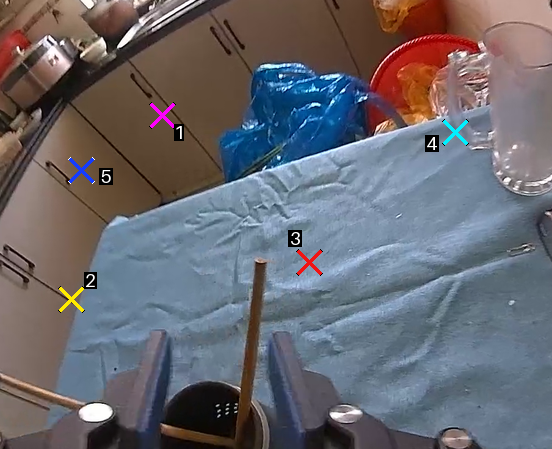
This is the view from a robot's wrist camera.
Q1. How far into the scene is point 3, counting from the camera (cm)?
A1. 39.3 cm.

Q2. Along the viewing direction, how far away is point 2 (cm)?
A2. 114.3 cm.

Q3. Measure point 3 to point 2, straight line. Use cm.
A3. 107.7 cm.

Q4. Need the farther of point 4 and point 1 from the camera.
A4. Point 1.

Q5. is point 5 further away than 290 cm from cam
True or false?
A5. False.

